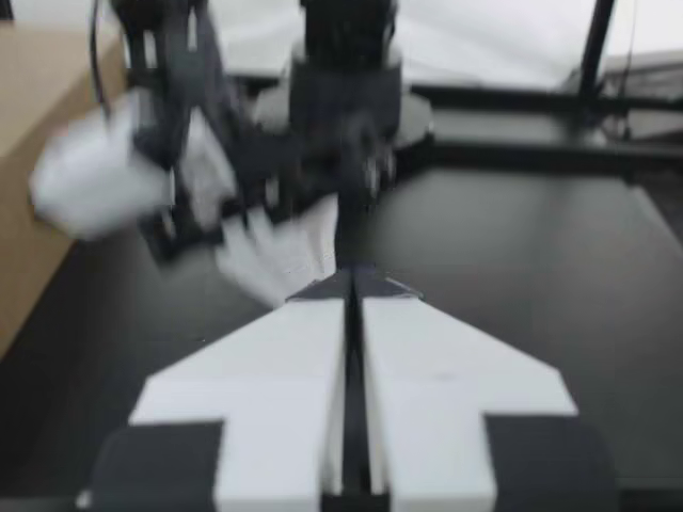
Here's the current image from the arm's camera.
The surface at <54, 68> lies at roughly 570 mm from the camera.
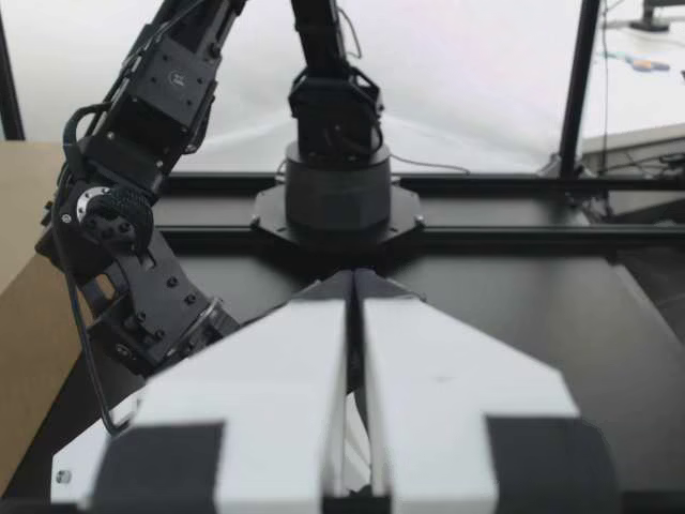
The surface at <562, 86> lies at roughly 922 mm from the camera.
